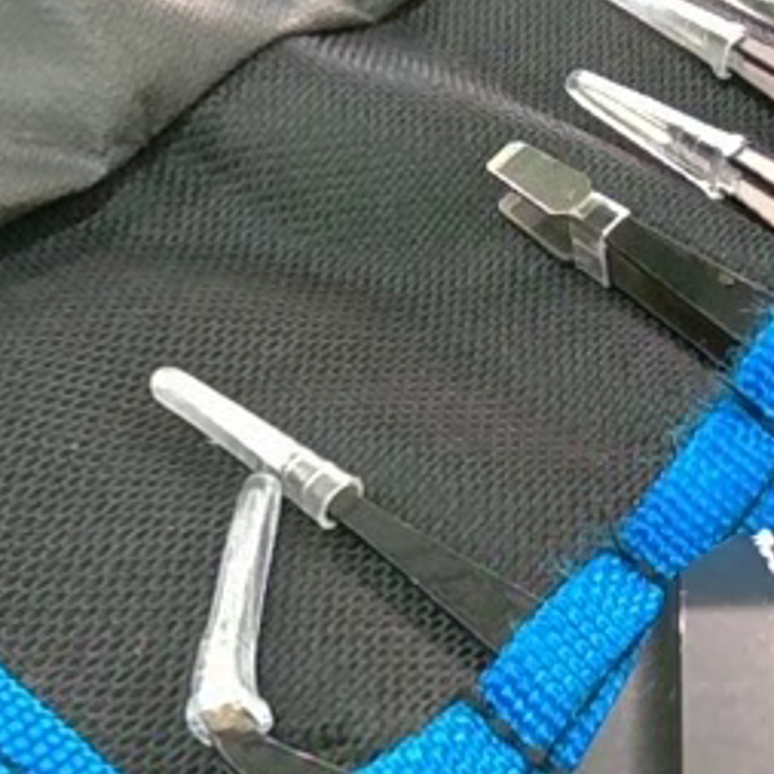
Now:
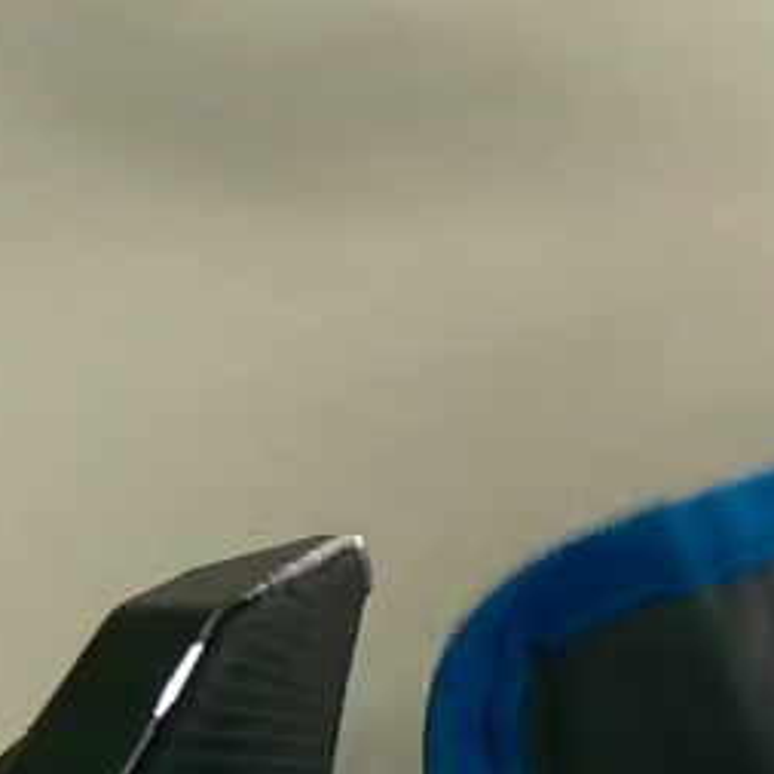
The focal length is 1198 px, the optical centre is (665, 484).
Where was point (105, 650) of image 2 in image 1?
on the gripper
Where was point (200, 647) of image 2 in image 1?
on the gripper
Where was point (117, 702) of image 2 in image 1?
on the gripper
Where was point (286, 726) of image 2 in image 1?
on the gripper
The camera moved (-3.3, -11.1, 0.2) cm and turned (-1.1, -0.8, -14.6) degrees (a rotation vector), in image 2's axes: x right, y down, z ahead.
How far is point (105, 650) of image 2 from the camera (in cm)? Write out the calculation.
Match in image 1: it moves with the camera, so can't triangulate
Estimated depth ~ 7.0 cm
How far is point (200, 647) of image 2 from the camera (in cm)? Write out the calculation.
Match in image 1: it moves with the camera, so can't triangulate
Estimated depth ~ 7.0 cm
